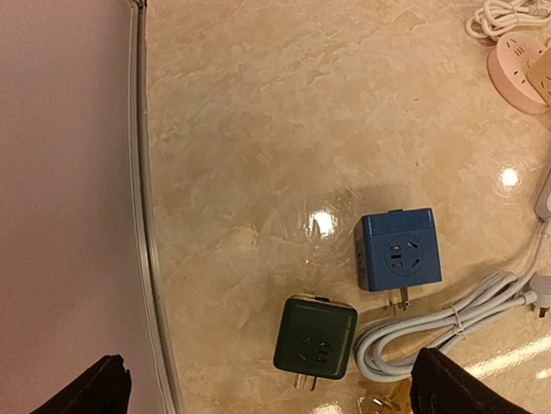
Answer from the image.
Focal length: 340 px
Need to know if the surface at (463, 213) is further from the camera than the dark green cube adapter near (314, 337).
Yes

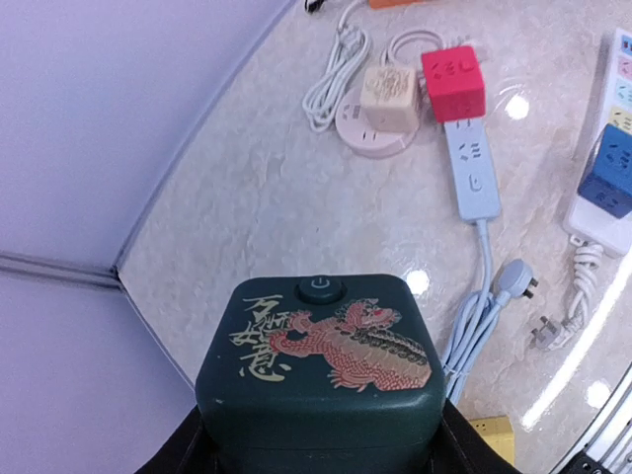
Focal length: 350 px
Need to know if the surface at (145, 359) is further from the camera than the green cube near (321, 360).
Yes

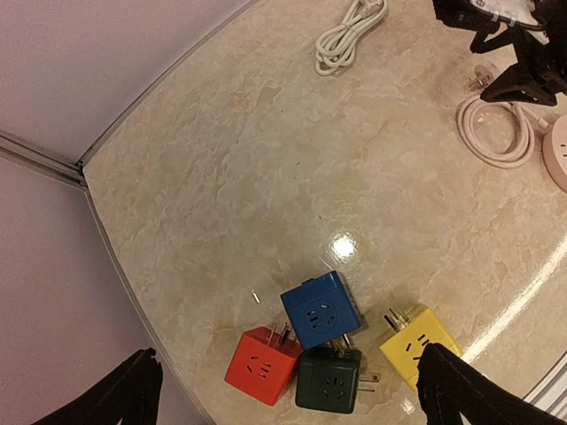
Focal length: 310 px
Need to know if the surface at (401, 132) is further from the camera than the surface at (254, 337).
Yes

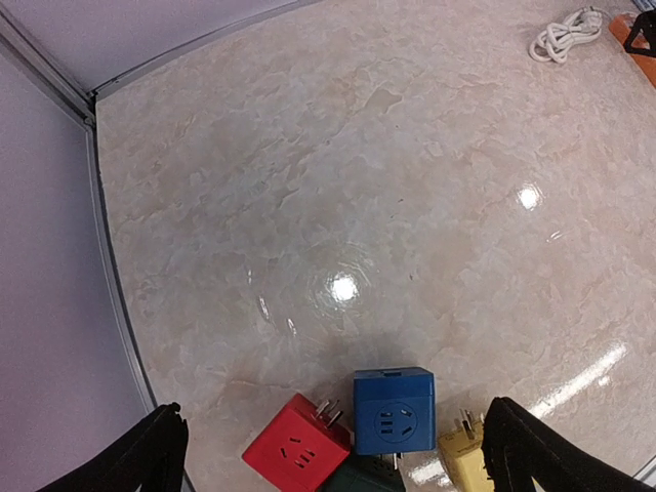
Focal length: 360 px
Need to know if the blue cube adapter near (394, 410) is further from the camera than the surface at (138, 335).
No

